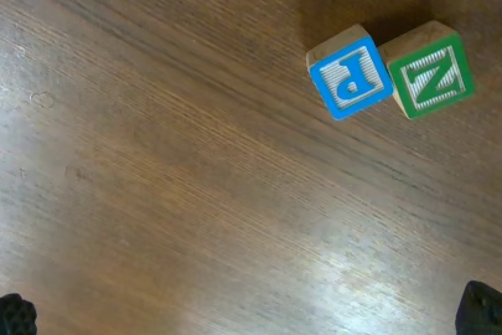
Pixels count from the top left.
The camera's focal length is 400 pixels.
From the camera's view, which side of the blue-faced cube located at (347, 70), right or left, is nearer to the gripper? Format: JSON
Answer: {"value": "left"}
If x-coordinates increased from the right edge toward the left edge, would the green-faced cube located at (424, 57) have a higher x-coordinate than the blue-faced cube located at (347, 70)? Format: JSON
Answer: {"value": "no"}
